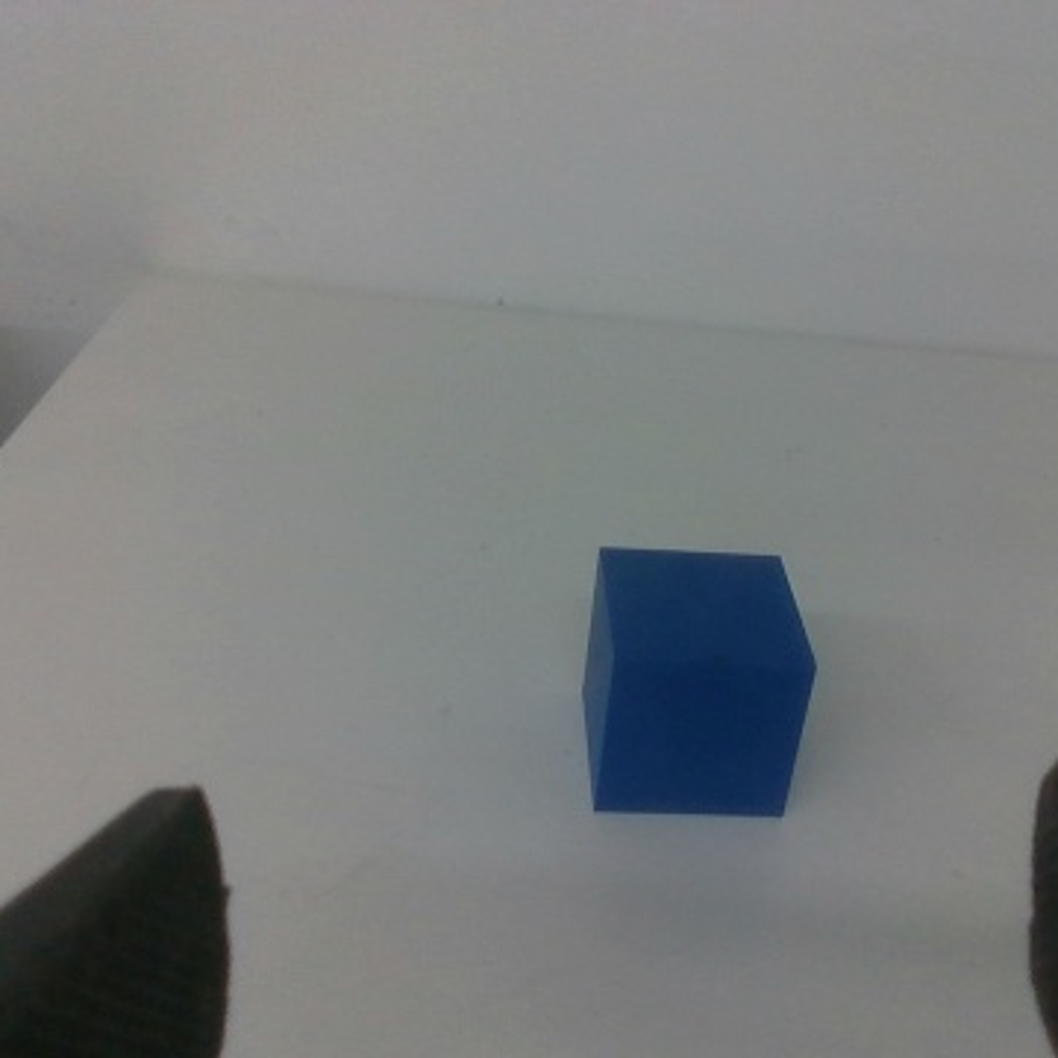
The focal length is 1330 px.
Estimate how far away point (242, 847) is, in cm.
32.5
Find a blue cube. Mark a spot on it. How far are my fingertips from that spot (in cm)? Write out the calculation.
Where the fingertips would meet: at (652, 855), depth ≈ 11.9 cm
Blue cube: at (692, 683), depth ≈ 31.8 cm
Forward = object depth − fingertip depth = 31.8 − 11.9 = 19.9 cm
Right of the fingertips ≈ 1.6 cm
Down from the fingertips ≈ 0.7 cm
Total distance = √(forward² + right² + down²) = √(19.9² + 1.6² + 0.7²) = 20.0 cm
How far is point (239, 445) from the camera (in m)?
0.499
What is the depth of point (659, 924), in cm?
31.5
